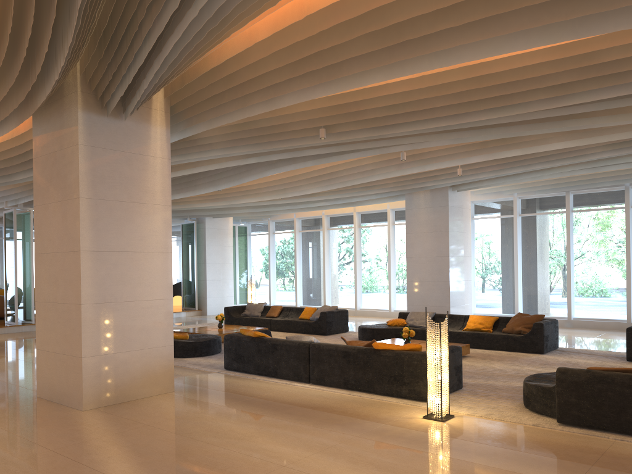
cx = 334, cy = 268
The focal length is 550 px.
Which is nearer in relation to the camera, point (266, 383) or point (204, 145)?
point (266, 383)

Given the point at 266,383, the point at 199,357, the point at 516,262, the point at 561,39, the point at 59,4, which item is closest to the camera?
the point at 561,39

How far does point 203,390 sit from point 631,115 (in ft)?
22.1

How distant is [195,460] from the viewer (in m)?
4.70

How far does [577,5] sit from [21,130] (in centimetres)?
847

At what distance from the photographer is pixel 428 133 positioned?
8.13 metres

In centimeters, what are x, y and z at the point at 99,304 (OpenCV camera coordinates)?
(-283, 43, 657)

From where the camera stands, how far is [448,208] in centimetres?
1355

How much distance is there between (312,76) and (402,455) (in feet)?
12.9

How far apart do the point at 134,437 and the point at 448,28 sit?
4.86 m

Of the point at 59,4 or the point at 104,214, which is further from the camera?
the point at 104,214

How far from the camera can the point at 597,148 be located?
9.56m

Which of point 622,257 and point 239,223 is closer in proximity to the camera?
point 622,257

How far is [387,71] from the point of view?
5.48 m

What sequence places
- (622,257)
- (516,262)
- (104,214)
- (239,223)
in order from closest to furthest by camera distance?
(104,214), (622,257), (516,262), (239,223)

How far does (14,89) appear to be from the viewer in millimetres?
6512

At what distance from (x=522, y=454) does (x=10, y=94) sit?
6.99 metres

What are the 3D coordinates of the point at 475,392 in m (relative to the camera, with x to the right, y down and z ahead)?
(1.80, 1.58, 7.00)

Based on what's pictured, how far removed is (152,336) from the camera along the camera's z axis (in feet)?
23.4

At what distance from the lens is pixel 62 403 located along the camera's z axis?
6724 millimetres

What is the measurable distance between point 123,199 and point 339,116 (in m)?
3.10

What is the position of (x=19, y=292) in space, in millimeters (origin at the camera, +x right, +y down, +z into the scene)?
(-9069, 679, 15732)

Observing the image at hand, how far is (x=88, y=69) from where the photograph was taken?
248 inches
